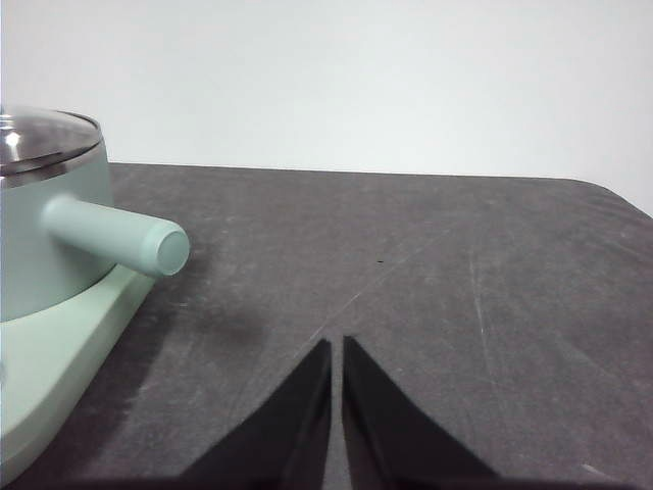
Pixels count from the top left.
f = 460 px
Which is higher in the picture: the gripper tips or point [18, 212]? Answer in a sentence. In the picture, point [18, 212] appears higher than the gripper tips.
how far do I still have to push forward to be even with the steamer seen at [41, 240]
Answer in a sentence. Along where the gripper points, the separation between its tips and the steamer seen at [41, 240] is 14.4 centimeters.
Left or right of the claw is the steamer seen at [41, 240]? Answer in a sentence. Relative to the end effector, the steamer seen at [41, 240] falls on the left.
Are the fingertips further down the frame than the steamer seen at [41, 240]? Yes.
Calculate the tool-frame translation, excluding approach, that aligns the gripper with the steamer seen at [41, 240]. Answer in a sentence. To center the steamer seen at [41, 240] on the tool axis, the gripper moves 16.9 centimeters to the left and 2.2 centimeters down.
